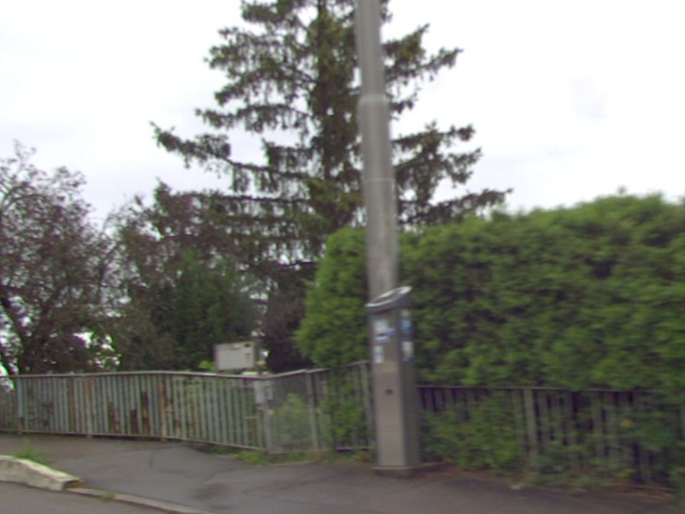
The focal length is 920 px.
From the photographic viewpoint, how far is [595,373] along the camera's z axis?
7.73m

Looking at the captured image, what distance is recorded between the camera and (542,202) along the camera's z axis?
28.6ft

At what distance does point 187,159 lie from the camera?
75.5 feet

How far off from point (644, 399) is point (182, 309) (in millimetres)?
10640

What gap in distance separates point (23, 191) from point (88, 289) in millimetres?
2149

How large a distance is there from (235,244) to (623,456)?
49.4 feet

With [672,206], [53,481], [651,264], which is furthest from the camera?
[53,481]

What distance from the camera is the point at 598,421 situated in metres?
8.05

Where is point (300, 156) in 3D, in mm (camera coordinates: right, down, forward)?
(-994, -2404, 23402)

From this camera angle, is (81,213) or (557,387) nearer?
(557,387)

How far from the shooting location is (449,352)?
9.25 meters

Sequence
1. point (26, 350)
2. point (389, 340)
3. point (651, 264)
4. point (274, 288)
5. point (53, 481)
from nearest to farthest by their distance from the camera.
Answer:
point (651, 264)
point (389, 340)
point (53, 481)
point (26, 350)
point (274, 288)

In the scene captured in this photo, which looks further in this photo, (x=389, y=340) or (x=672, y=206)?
(x=389, y=340)

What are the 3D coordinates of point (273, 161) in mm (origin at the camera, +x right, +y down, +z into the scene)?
(-1661, -2297, 23673)

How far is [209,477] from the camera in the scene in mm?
10244

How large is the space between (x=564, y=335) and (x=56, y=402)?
10009 mm

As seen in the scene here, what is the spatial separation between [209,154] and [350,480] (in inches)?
592

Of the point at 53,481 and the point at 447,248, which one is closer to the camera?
the point at 447,248

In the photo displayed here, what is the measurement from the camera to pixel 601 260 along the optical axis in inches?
309

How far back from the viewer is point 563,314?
8.25 m

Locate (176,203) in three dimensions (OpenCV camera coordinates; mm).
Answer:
(-3502, -1090, 20371)

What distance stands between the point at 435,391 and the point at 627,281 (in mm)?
2561

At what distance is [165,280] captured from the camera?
16.9m
